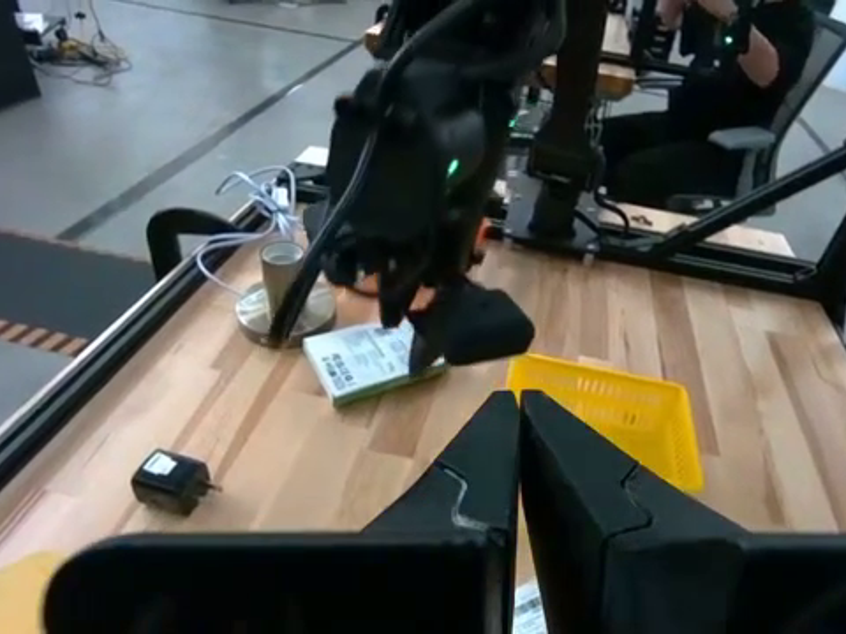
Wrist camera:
**Question:** What left-right shift would put the TCP in line with the small yellow bin located at column 635, row 407? (Unit: cm) No need to be exact. Answer in JSON. Count right as positive.
**Answer:** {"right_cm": 13}

**Question:** gripper has to go right for the white sticker located at column 161, row 465? Answer in JSON.
**Answer:** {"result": false}

**Question:** From the hand camera, give the white sticker located at column 161, row 465's vertical offset from the gripper centerline. (Unit: cm) No need to be exact. Answer in JSON. Count down as positive.
**Answer:** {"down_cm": 18}

**Question:** Quick check: fingertips to the white sticker located at column 161, row 465, along the approach axis, how far? (Unit: cm) No need to be exact. Answer in JSON.
**Answer:** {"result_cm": 25}

